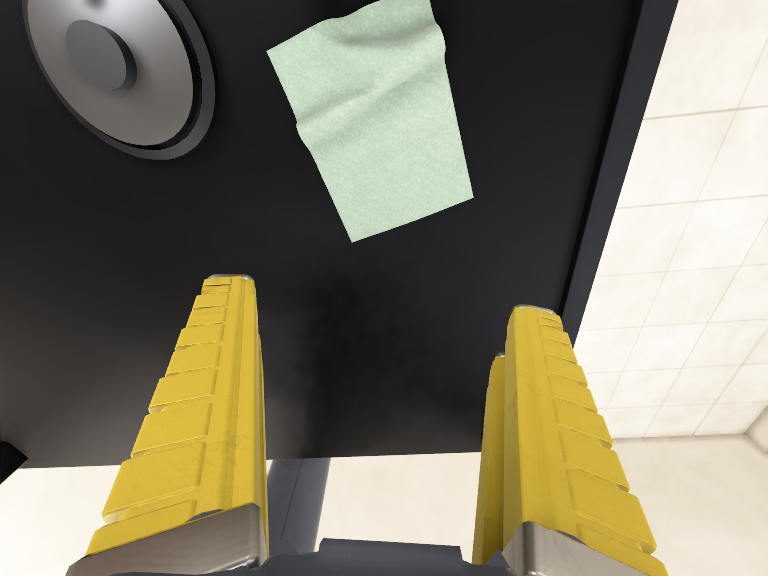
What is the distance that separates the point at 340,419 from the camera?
54.0cm

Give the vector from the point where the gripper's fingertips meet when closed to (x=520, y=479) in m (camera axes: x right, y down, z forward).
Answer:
(0.031, 0.023, -0.084)

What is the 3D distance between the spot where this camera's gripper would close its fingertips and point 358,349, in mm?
320

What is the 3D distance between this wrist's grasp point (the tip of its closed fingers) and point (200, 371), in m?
0.085

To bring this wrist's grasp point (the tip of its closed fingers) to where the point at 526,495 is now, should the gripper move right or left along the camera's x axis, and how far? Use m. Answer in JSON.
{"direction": "right", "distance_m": 0.030}

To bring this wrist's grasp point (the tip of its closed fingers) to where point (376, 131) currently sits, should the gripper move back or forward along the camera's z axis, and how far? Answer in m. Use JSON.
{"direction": "forward", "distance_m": 0.156}

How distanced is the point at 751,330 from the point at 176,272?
2.304 meters

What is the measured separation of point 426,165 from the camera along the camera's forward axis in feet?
1.041

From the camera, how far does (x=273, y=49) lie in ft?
0.883

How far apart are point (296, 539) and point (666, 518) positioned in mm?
1947

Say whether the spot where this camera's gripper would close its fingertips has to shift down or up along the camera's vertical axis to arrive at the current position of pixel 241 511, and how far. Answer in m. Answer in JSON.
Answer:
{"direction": "down", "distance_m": 0.018}

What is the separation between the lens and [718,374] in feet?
4.961

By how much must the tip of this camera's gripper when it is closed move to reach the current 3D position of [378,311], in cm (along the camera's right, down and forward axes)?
(-0.7, 1.5, 27.1)

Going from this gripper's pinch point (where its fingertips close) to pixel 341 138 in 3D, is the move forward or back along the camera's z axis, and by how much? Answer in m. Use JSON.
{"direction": "forward", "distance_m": 0.160}

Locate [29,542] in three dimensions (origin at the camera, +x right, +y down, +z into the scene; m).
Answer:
(-1.503, 1.079, 1.193)

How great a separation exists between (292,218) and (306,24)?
0.186 m

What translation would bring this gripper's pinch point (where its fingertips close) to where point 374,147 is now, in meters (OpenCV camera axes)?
(-0.010, -0.174, 0.164)

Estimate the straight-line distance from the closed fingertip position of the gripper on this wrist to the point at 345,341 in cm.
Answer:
31.3

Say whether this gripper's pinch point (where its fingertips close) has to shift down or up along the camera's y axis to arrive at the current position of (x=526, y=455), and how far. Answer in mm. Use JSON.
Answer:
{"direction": "down", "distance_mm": 20}

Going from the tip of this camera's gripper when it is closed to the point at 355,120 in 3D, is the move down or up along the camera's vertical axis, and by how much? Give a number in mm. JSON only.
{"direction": "up", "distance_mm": 195}
